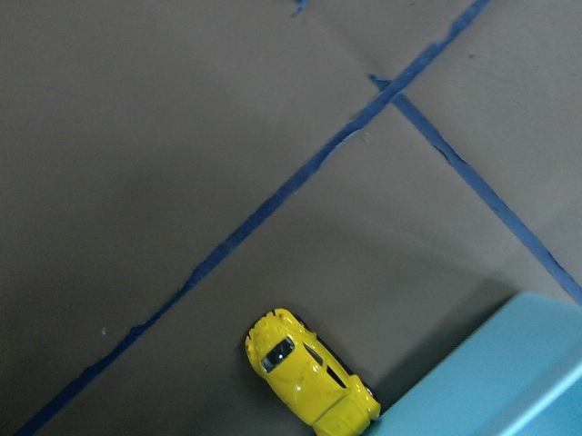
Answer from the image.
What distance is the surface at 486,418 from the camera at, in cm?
~22.4 centimeters

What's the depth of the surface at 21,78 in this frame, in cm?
~30.0 centimeters

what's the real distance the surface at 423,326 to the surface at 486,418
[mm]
~88 millimeters

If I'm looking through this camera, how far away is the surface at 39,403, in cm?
~31.4 centimeters

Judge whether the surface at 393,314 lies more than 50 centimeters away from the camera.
No

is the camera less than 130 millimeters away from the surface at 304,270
No

